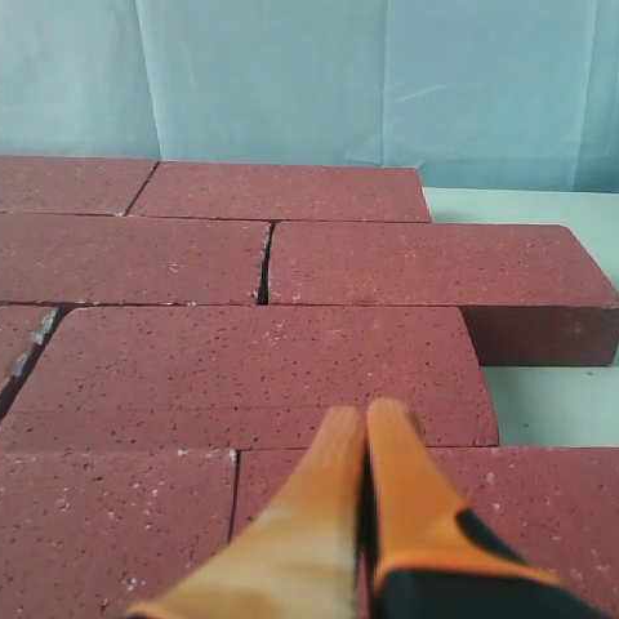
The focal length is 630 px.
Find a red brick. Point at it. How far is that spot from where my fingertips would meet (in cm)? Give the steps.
Where the fingertips would meet: at (369, 450), depth: about 12.0 cm
Red brick: at (183, 190), depth: about 52.9 cm
Ahead = object depth - fingertip depth = 52.9 - 12.0 = 40.9 cm
Right of the fingertips: about -15.6 cm
Down from the fingertips: about -10.8 cm
Total distance = sqrt(ahead^2 + right^2 + down^2) = sqrt(40.9^2 + (-15.6)^2 + (-10.8)^2) = 45.1 cm
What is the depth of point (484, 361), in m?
0.431
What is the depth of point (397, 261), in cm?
44.7
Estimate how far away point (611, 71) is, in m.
0.671
